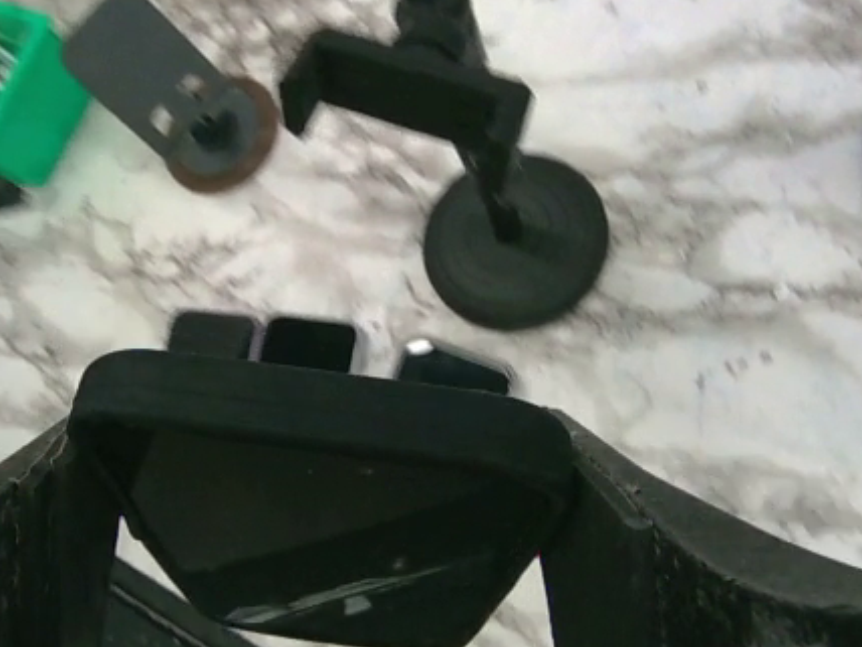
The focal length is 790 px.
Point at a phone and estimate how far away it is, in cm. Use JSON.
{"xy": [425, 361], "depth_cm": 47.9}
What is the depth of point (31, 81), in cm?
57.4
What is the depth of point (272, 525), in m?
0.136
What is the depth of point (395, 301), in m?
0.506
